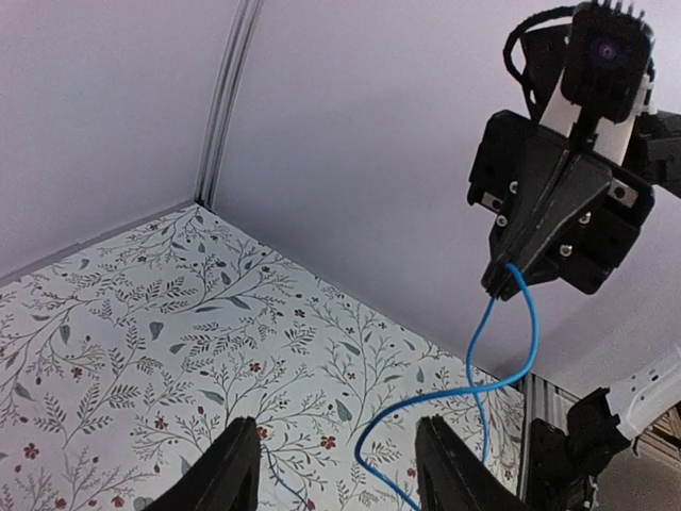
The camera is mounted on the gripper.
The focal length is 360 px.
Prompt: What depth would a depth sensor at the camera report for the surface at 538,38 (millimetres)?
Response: 184

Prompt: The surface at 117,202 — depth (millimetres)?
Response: 532

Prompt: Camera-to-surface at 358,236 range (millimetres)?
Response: 628

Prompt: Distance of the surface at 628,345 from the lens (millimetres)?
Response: 483

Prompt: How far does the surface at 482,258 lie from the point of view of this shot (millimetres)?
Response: 549

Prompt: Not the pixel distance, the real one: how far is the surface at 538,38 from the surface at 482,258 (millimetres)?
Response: 407

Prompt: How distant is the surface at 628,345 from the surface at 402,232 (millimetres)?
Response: 463

